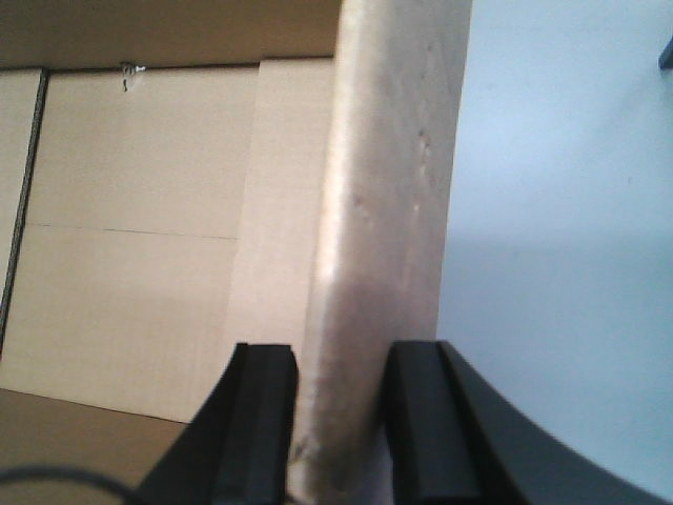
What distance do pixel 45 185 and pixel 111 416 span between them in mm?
187

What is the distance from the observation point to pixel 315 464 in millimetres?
93

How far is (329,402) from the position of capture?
0.300 ft

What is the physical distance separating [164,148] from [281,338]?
0.558 ft

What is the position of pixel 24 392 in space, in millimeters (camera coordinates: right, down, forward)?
(-233, 118, 391)

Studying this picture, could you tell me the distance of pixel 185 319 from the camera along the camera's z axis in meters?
0.36

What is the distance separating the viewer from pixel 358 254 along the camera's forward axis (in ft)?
0.32

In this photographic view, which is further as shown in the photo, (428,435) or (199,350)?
(199,350)

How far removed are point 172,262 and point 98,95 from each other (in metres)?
0.15

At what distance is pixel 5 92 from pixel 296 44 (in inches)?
9.54

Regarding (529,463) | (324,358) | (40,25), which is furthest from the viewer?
(40,25)

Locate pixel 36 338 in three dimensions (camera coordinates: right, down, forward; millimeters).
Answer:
(-228, 78, 398)

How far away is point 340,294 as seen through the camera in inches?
3.68

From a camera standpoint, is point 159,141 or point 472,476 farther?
point 159,141

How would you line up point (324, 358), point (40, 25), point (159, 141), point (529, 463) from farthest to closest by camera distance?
point (159, 141) → point (40, 25) → point (324, 358) → point (529, 463)

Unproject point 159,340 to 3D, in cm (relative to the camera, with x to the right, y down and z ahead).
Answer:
(-12.3, 7.3, 36.4)

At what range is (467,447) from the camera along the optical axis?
0.271 feet

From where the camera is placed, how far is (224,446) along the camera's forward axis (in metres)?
0.08

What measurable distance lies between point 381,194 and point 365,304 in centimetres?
2.3

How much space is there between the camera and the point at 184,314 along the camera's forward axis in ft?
1.19

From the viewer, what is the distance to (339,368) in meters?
0.09

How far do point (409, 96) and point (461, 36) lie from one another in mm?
88
